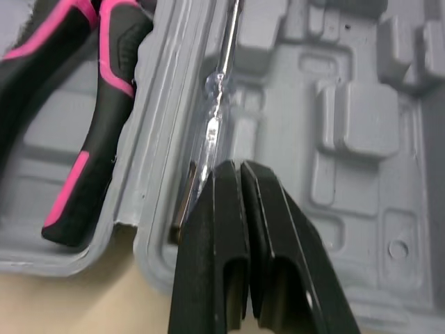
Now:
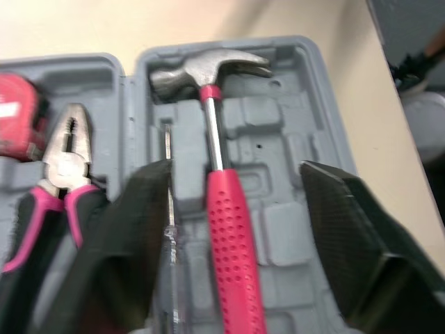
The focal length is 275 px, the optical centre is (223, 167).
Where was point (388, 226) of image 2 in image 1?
on the gripper
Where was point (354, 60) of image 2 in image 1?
out of view
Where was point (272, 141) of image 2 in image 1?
[366, 27]
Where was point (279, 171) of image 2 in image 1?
[365, 62]
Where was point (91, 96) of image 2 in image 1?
out of view
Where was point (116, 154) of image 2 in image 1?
out of view
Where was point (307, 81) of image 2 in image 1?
out of view
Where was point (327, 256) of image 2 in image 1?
on the gripper
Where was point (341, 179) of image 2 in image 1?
on the gripper
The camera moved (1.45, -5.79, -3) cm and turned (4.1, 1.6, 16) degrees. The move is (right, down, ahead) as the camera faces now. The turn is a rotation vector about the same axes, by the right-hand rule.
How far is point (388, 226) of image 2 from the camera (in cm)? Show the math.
Same point in image 1: it moves with the camera, so can't triangulate
Depth by eye: about 6.1 cm
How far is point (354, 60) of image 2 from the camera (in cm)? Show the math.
Same point in image 1: out of view, so can't triangulate
Depth by eye: about 19.8 cm
